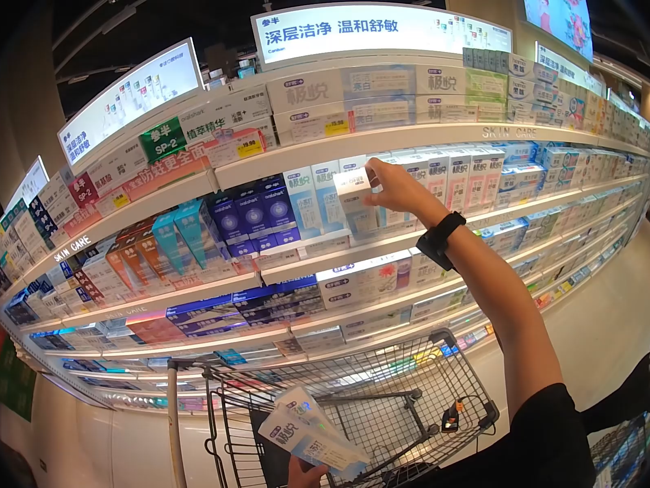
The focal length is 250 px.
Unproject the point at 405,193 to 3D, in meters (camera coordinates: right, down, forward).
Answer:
(0.112, -0.071, 0.330)

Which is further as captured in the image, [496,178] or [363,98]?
[496,178]

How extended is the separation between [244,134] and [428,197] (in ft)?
0.943

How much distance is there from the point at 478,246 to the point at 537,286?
4.030 ft

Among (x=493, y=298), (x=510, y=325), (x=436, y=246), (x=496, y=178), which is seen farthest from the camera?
(x=496, y=178)

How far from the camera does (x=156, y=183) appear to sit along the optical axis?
358 millimetres

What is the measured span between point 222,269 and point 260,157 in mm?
271

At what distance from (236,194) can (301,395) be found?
0.413 metres

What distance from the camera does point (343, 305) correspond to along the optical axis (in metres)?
0.682

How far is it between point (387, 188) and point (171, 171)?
0.356 meters

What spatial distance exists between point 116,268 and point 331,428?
59.2cm

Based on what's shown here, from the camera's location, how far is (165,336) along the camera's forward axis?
0.636 metres

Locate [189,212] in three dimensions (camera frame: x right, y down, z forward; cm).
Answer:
(-26.4, -6.4, 43.3)

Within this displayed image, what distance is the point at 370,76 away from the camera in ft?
1.050

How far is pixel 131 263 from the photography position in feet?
1.496

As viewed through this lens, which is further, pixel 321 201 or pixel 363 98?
pixel 321 201

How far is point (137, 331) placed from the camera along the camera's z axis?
60.1cm

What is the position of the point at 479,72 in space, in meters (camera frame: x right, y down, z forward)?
(0.288, -0.328, 0.321)

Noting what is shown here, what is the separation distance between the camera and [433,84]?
1.099ft

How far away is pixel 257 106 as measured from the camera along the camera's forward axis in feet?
1.099

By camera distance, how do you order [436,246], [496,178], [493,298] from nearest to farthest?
[493,298] → [436,246] → [496,178]

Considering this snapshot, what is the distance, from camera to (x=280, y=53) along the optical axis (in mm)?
572
